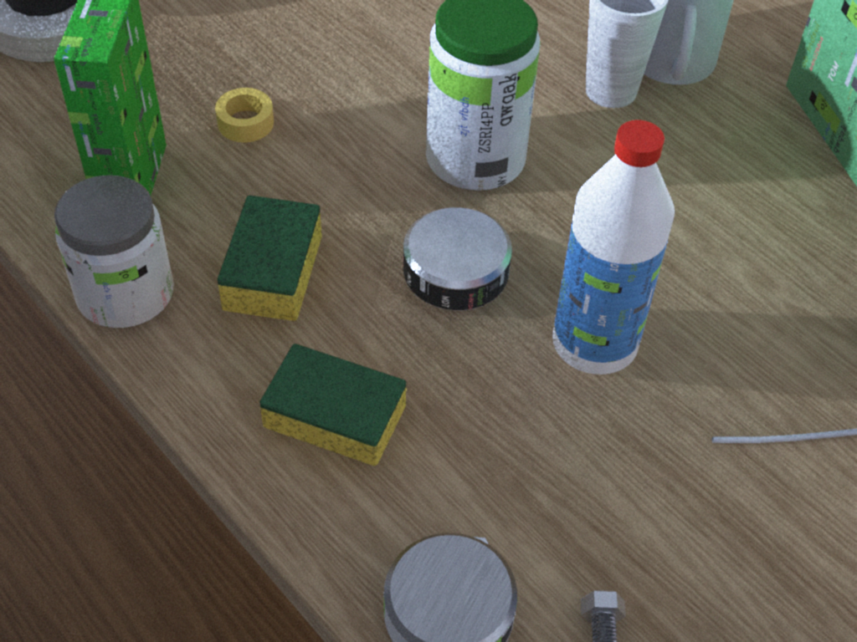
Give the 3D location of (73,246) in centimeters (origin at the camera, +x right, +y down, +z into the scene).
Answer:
(-25.2, -5.3, 87.6)

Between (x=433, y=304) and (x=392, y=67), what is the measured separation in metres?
0.289

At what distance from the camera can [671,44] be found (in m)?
1.104

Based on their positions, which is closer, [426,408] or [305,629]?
[426,408]

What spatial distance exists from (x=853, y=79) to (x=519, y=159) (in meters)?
0.287

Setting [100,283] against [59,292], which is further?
[59,292]

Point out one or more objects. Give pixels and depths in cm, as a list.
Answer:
- can (457,258): 95.2 cm
- bottle (614,255): 82.5 cm

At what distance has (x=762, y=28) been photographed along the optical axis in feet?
3.910

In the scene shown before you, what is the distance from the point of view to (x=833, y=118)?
3.520ft

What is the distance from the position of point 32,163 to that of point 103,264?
0.222m

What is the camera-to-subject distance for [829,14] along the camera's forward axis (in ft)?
3.430

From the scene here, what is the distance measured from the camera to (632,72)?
1080 mm

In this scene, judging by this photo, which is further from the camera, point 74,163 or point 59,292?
point 74,163

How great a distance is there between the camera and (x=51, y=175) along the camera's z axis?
3.422ft

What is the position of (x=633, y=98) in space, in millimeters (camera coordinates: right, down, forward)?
(186, -202, 1118)

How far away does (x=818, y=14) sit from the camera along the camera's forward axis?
41.84 inches

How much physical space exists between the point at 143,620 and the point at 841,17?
119.1 cm

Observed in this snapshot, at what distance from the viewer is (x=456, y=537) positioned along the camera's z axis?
803 millimetres
